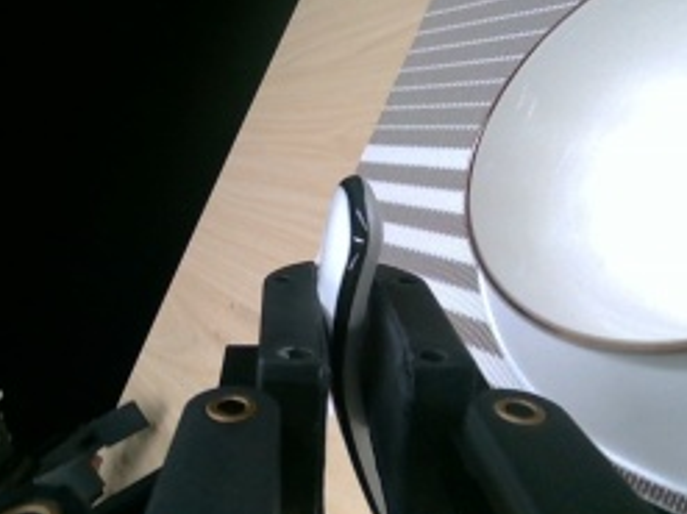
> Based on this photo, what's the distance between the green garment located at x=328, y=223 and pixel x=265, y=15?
I can't see the green garment here.
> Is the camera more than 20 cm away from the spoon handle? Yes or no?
No
